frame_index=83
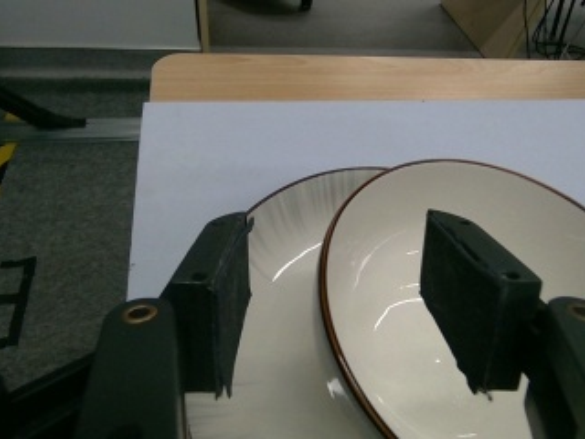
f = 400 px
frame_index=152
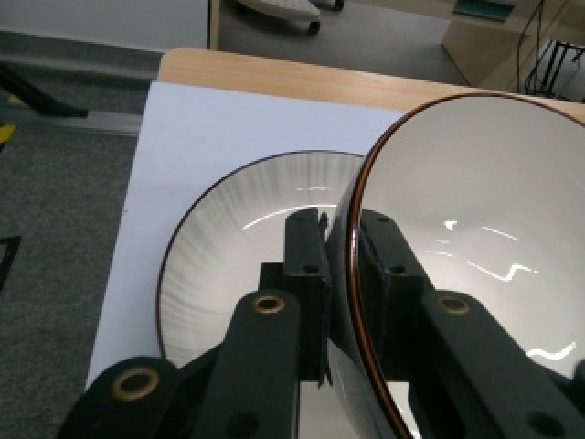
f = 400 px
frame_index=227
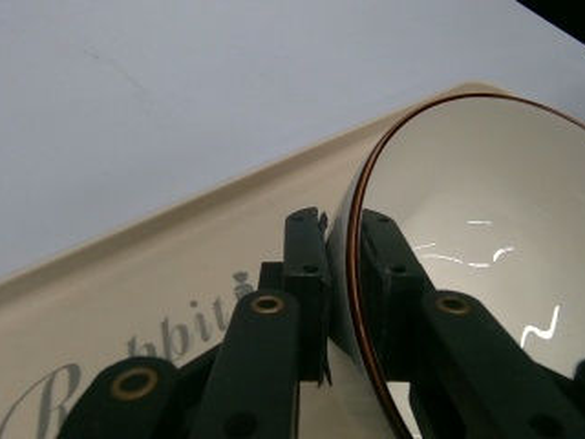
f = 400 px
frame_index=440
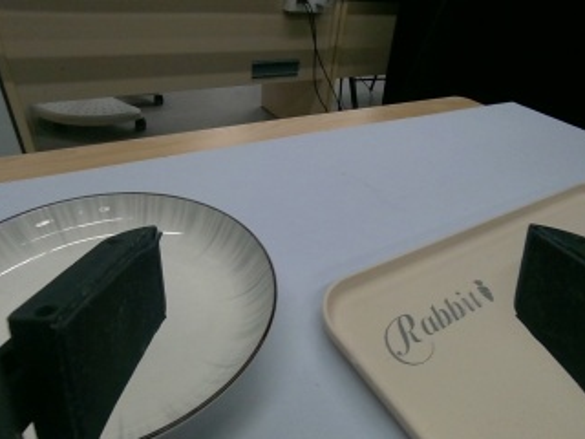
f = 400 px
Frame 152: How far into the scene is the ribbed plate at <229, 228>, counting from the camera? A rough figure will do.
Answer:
0.20m
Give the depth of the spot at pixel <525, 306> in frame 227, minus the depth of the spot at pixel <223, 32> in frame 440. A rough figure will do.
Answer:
-1.18m
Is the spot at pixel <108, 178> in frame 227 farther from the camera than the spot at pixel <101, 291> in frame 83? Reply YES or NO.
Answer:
NO
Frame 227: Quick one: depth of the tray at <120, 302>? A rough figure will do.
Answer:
0.16m
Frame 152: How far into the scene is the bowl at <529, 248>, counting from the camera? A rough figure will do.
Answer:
0.15m
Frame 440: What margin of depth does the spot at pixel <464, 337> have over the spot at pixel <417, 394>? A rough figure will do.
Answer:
0.03m
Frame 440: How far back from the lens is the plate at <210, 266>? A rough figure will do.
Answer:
0.26m
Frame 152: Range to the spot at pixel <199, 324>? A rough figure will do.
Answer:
0.18m
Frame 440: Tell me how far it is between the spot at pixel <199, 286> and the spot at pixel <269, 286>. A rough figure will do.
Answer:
0.05m
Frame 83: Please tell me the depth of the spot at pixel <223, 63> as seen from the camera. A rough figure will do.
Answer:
0.34m
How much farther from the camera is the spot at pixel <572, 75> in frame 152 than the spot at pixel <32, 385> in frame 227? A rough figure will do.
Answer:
1.67m
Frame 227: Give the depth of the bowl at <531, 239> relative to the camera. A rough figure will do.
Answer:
0.14m
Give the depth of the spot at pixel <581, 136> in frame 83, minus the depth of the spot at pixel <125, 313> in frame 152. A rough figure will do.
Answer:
0.12m
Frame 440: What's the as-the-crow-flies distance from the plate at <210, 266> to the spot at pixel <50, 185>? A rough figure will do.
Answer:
0.18m
